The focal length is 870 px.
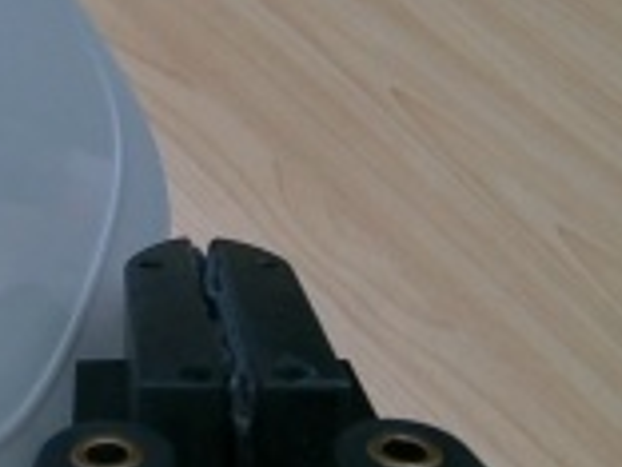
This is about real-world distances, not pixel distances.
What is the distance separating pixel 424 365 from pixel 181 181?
0.304 feet

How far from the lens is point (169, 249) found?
0.118 metres

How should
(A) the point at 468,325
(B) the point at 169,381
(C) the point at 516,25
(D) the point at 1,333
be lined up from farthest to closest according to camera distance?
(C) the point at 516,25
(A) the point at 468,325
(D) the point at 1,333
(B) the point at 169,381

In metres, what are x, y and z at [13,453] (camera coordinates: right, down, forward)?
(-0.035, 0.026, 0.098)

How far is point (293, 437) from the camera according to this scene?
78mm

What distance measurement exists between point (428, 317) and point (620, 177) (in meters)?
0.102

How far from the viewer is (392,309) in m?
0.264

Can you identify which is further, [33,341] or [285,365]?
[33,341]

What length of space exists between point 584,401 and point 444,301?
0.046 metres

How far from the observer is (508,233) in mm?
295

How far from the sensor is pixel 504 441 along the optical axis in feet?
0.802

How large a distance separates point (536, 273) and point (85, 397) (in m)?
0.221

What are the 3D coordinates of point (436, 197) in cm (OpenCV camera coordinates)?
(3.9, -1.2, 29.8)

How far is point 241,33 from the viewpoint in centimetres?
33.1

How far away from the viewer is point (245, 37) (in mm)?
329

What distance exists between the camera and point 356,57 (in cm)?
33.7

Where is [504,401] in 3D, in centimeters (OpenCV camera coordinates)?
(5.1, 4.6, 25.3)

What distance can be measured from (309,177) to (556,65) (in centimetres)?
12.5

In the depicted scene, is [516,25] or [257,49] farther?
[516,25]

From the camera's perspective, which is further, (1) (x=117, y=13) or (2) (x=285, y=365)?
(1) (x=117, y=13)

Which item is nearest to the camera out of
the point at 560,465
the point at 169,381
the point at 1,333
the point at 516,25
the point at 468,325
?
the point at 169,381

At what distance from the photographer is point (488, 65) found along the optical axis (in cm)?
35.0

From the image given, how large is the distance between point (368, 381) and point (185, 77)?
12.9 centimetres
